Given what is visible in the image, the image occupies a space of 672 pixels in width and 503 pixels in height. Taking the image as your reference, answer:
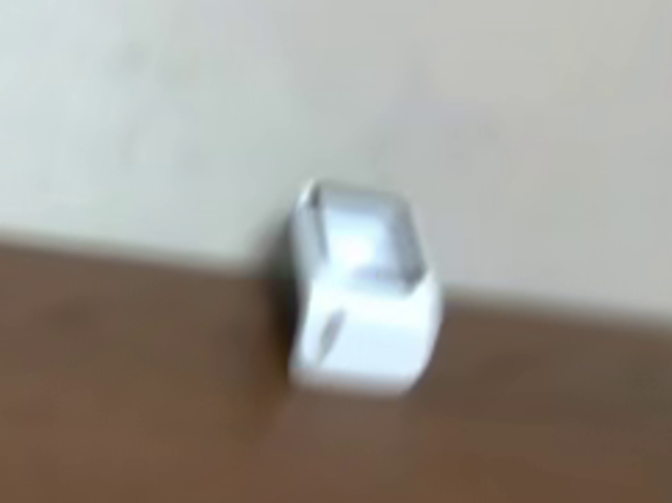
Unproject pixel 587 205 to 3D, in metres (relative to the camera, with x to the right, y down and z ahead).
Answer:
(0.197, -0.037, 0.755)

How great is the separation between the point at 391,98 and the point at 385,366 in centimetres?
20.0

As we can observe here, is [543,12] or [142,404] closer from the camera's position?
[142,404]

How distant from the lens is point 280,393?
0.553 meters

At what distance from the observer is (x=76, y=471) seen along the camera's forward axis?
0.436 meters

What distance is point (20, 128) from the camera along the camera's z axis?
1.956 ft

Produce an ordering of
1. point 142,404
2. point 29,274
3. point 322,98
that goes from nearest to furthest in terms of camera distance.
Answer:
point 142,404
point 29,274
point 322,98

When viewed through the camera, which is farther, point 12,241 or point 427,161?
point 427,161

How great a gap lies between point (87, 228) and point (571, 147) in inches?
14.79

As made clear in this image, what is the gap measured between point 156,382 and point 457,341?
0.830 ft

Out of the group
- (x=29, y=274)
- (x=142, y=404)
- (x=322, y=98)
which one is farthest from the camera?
(x=322, y=98)

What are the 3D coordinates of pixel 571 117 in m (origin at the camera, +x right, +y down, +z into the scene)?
(0.175, -0.102, 0.714)

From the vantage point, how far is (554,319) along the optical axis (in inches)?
30.42

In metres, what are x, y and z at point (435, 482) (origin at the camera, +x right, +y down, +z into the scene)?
(0.054, 0.130, 0.521)

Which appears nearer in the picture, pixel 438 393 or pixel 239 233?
pixel 438 393

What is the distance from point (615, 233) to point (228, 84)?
0.352 meters

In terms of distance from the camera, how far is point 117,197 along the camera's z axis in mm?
638

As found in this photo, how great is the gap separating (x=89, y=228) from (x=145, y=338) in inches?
4.89

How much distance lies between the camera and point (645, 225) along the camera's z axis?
778mm

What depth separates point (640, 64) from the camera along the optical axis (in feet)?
2.323

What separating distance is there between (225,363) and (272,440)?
7.7 centimetres

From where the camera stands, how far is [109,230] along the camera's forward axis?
64.7 centimetres

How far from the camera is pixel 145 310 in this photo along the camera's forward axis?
592 mm
